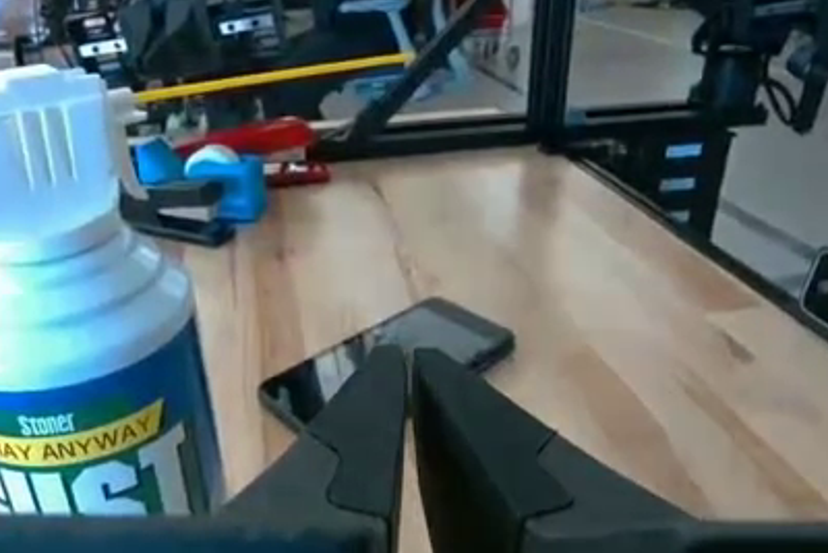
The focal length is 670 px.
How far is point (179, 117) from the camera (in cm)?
67.2
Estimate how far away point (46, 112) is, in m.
0.153
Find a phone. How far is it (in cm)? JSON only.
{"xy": [441, 326], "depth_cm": 43.5}
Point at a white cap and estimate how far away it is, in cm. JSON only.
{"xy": [13, 150], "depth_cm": 15.0}
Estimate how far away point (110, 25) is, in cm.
56.1
